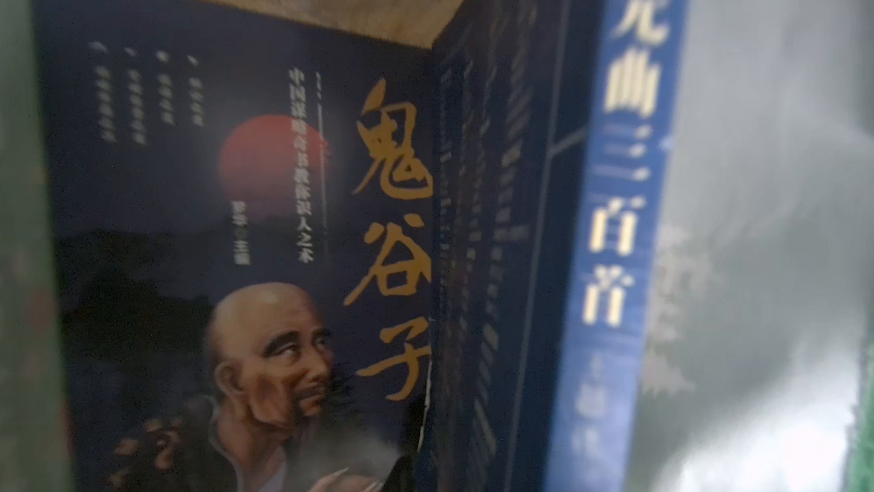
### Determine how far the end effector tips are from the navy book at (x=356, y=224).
The distance from the fingertips to the navy book at (x=356, y=224) is 9 centimetres.

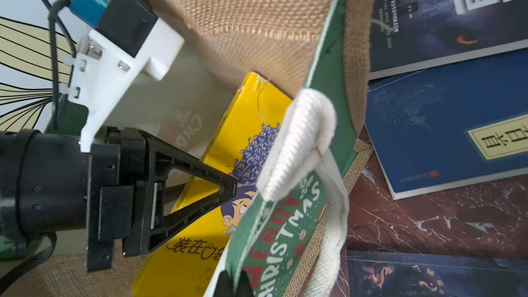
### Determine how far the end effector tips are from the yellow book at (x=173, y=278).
The distance from the fingertips to the yellow book at (x=173, y=278) is 14 centimetres.

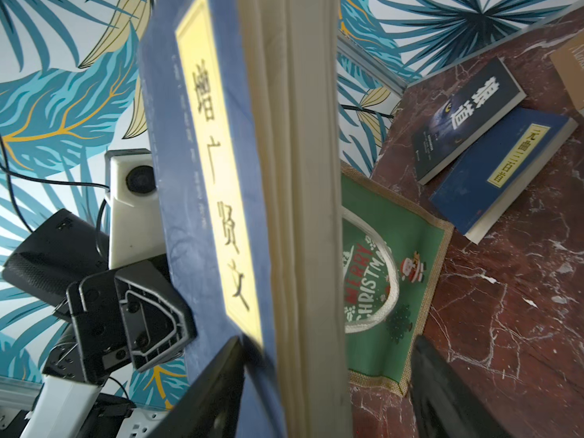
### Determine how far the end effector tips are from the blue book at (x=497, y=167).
The distance from the fingertips to the blue book at (x=497, y=167) is 40 centimetres.

